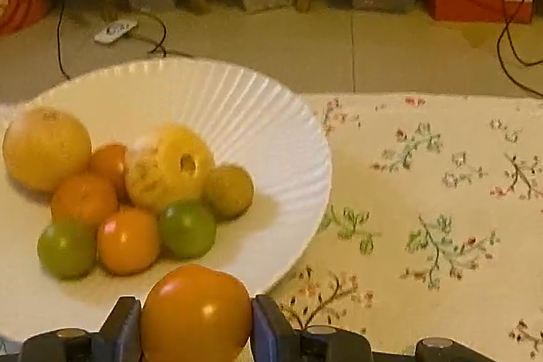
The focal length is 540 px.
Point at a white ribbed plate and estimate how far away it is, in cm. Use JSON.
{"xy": [248, 117], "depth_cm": 31.0}
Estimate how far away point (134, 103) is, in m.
0.339
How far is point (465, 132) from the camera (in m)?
0.305
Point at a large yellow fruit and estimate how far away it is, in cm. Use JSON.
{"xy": [45, 143], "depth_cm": 28.5}
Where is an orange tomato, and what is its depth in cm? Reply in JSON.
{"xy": [197, 314], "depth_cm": 13.3}
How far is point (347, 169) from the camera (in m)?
0.302
